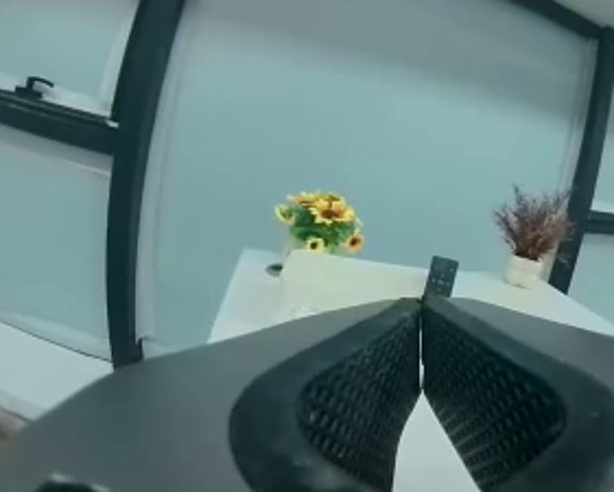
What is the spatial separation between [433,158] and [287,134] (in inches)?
20.03

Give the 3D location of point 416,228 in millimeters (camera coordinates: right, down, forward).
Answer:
(383, -51, 1155)

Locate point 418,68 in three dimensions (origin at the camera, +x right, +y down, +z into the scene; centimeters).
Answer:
(35.1, -58.4, 94.7)

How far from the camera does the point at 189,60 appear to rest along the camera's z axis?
3.114 ft

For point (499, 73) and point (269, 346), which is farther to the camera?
point (499, 73)

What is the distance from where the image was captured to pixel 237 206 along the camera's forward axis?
111.8 centimetres

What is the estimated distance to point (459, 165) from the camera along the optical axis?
1072 mm

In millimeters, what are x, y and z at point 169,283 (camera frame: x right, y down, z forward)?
(-471, 139, 1215)

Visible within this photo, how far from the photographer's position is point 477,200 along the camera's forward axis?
1123mm

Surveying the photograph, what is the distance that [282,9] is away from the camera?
2.909ft

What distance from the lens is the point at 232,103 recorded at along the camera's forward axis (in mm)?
999

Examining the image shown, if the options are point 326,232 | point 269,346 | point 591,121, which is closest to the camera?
point 269,346

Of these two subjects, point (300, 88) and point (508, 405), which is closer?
point (508, 405)

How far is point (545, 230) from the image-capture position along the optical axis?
666mm

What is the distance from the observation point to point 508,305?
0.665 meters

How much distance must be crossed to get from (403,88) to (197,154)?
70.3 centimetres

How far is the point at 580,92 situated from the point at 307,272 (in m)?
1.355

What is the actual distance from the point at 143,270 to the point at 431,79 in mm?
1172

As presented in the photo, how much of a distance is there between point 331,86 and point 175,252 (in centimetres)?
75.1

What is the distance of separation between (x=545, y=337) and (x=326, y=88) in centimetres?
103.8

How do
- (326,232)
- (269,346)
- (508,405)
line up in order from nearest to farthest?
1. (508,405)
2. (269,346)
3. (326,232)

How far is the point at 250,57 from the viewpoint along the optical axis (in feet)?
3.105

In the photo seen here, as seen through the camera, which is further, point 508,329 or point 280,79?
point 280,79
